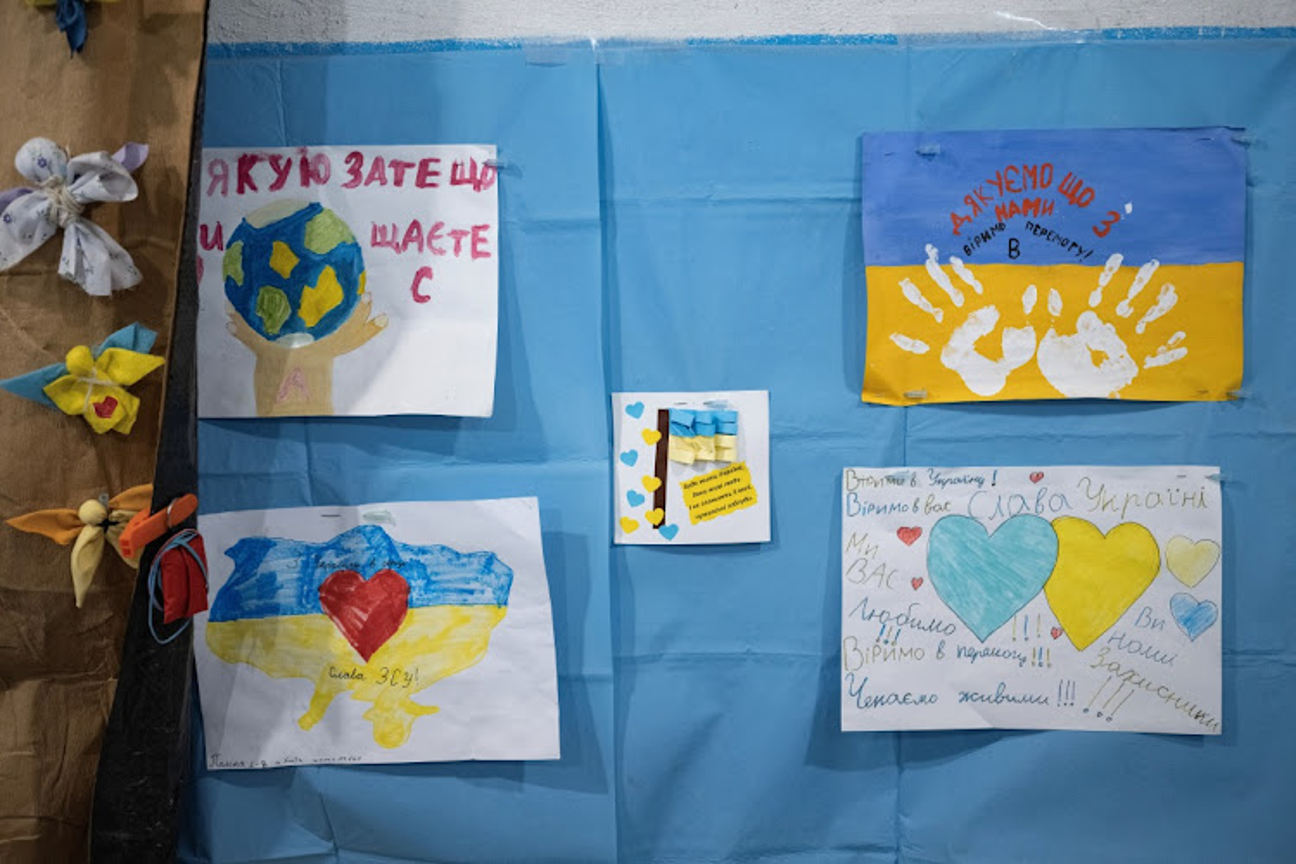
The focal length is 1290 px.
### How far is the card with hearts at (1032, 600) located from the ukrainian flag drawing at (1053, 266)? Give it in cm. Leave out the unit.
26.3

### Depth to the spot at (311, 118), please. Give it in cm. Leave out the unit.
100.7

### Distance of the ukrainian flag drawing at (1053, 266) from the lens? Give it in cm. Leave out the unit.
100.7

